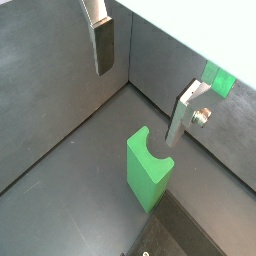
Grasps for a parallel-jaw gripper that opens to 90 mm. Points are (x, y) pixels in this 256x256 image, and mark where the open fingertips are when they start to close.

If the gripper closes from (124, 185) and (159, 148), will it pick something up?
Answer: Yes

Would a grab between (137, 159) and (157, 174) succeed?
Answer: No

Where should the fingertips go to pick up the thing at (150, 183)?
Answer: [[124, 150], [173, 184]]

